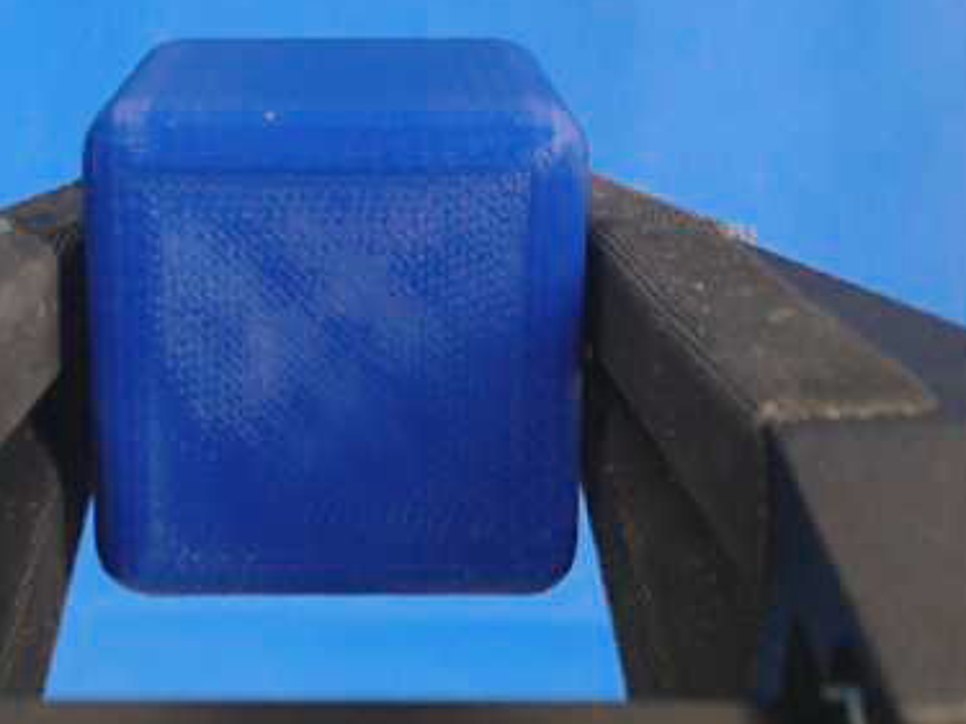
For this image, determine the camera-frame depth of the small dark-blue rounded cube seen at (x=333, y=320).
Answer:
roughly 128 millimeters
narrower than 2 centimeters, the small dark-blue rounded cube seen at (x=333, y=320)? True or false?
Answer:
false
